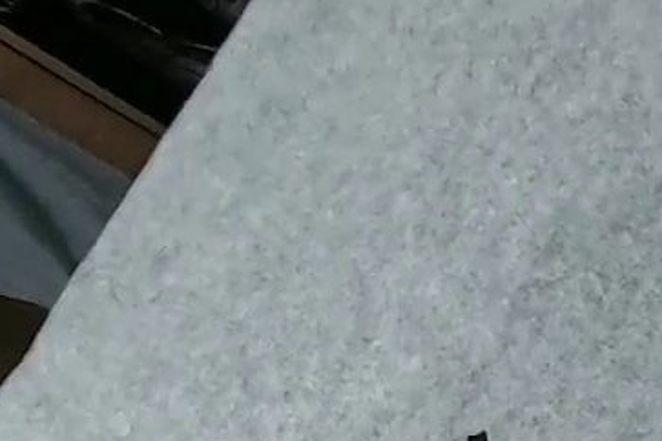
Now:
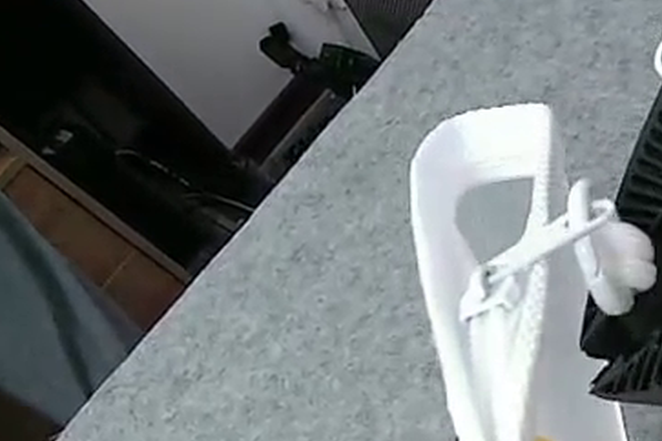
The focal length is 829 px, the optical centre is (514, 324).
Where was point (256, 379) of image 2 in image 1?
[237, 251]
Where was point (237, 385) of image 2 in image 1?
[218, 258]
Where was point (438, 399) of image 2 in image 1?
[433, 261]
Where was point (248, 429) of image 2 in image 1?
[236, 305]
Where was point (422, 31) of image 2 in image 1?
out of view
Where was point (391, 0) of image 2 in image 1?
out of view
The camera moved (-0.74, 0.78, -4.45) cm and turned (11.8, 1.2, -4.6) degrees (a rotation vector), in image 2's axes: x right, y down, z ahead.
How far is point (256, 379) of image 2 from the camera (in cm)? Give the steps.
In image 1: (237, 251)
Lens distortion: small
Corrected for the turn = (237, 251) rotated by (-11.8, -1.2, 4.6) degrees = (217, 399)
Shift in x = 217 − 256 = -39 px
Pixels from centre = 217 − 514 = -297 px
Depth = (focal length × move right − pixels from centre × move ahead) ÷ shift = (829 × (-0.74) − (-297) × (-4.45)) ÷ (-39) = (-613.46 − 1321.65) ÷ (-39) = -1935.11 ÷ (-39) = 49.6 cm
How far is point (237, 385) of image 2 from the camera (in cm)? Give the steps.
In image 1: (218, 258)
Lens distortion: small
Corrected for the turn = (218, 258) rotated by (-11.8, -1.2, 4.6) degrees = (197, 405)
Shift in x = 197 − 237 = -40 px
Pixels from centre = 197 − 514 = -317 px
Depth = (focal length × move right − pixels from centre × move ahead) ÷ shift = (829 × (-0.74) − (-317) × (-4.45)) ÷ (-40) = (-613.46 − 1410.65) ÷ (-40) = -2024.11 ÷ (-40) = 50.6 cm
